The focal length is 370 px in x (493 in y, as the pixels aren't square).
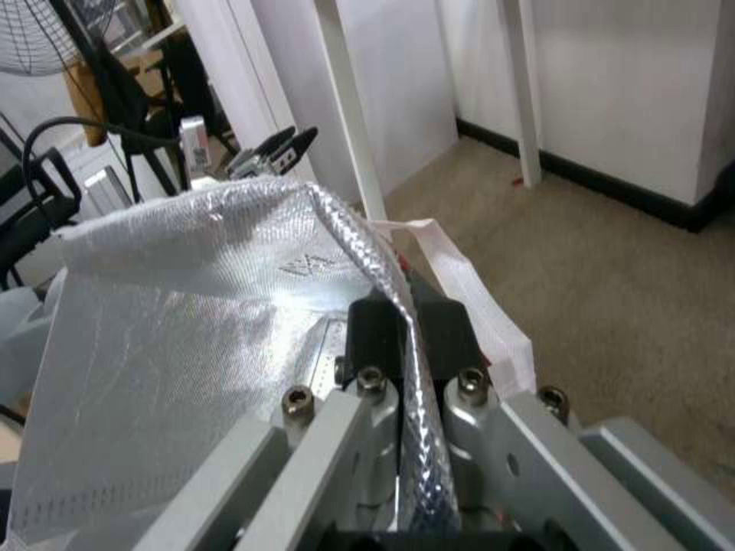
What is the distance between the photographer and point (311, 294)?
6.52 inches

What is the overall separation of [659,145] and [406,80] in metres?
0.836

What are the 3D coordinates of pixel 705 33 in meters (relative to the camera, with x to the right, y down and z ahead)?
(0.638, -0.343, 0.694)

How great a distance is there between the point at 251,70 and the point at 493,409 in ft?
4.225

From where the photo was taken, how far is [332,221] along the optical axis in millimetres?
134

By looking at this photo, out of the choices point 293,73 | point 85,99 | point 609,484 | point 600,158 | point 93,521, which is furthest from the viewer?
point 85,99

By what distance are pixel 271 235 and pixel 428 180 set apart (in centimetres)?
138.2

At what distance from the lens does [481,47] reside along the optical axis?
50.02 inches

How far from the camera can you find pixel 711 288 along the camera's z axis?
0.762 m

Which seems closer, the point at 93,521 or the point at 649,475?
the point at 649,475

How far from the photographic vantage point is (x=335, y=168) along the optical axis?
1481 mm

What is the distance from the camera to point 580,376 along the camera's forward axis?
0.755 meters

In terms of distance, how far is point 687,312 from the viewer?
751 millimetres

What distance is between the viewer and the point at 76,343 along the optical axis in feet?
0.559

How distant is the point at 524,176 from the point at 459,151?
1.190ft

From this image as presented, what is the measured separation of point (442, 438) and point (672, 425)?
767 millimetres

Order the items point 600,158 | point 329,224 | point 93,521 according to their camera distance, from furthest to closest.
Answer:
point 600,158, point 93,521, point 329,224

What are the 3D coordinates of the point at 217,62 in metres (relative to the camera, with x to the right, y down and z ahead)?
(-0.535, -0.571, 1.319)

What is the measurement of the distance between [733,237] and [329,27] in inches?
37.55

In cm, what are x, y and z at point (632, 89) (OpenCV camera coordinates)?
(61.9, -32.6, 86.0)

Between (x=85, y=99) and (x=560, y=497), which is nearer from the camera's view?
(x=560, y=497)

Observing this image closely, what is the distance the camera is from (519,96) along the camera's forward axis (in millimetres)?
1069

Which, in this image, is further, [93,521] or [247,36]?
[247,36]
